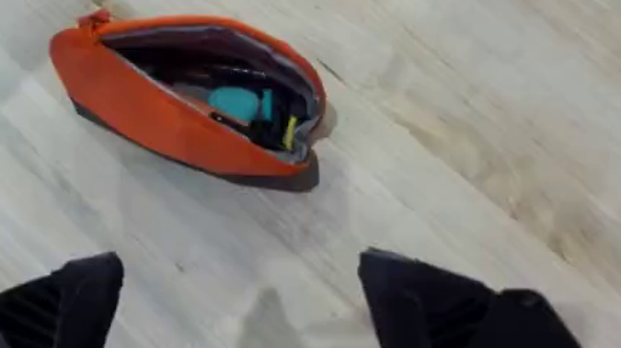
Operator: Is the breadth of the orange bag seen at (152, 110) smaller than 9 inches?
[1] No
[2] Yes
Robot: 2
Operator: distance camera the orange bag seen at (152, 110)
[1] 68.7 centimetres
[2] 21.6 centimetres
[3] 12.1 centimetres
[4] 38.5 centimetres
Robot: 4
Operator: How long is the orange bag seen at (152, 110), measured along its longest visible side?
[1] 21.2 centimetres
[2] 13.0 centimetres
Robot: 1
